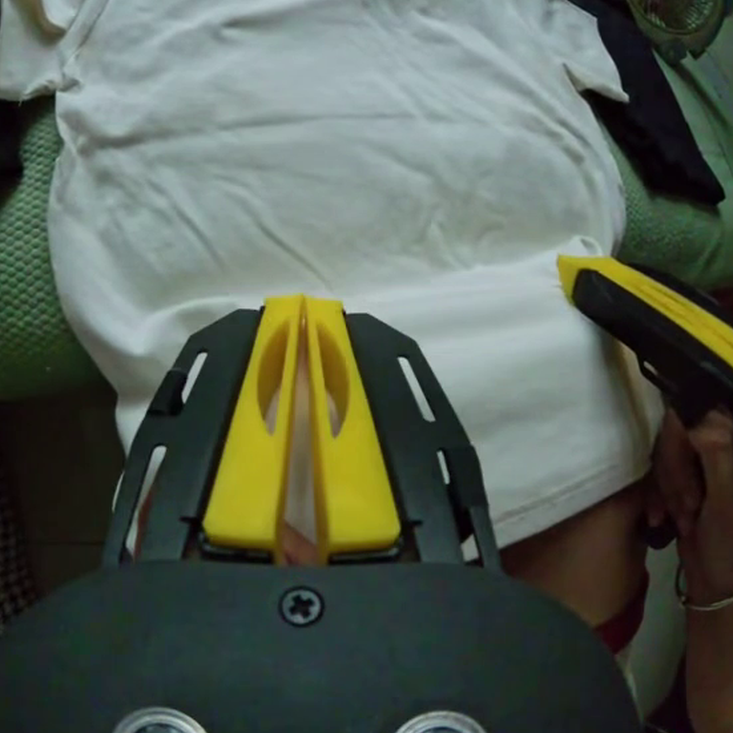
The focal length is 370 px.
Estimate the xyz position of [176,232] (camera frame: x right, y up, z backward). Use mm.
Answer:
(-142, 100, -245)

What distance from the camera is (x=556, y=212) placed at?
13.48 inches

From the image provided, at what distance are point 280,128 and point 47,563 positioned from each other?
1010mm

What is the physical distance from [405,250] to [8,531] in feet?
3.071

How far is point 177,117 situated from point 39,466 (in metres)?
0.813

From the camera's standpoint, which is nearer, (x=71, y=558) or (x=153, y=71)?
(x=153, y=71)

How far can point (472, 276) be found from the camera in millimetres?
307

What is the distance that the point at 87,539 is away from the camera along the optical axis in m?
0.646

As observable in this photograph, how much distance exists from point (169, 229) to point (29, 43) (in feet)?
0.991

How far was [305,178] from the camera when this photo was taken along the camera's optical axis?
0.879 ft

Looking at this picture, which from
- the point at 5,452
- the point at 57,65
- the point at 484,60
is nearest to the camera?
the point at 57,65

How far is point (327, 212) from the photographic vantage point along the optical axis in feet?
0.896

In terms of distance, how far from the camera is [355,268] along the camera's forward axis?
28.2 cm

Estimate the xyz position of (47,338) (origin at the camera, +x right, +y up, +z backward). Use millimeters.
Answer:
(-255, 16, -229)

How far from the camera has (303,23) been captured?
0.273 metres

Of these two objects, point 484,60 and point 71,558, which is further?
point 71,558

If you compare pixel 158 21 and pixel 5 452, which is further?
pixel 5 452

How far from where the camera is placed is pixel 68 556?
0.626 metres

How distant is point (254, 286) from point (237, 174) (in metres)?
0.093

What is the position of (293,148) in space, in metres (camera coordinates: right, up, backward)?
(-0.055, 0.176, -0.265)

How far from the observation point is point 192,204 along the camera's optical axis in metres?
0.246

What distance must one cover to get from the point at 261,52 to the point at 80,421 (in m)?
0.780

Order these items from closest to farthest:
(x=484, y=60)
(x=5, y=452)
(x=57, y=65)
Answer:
(x=57, y=65) → (x=484, y=60) → (x=5, y=452)
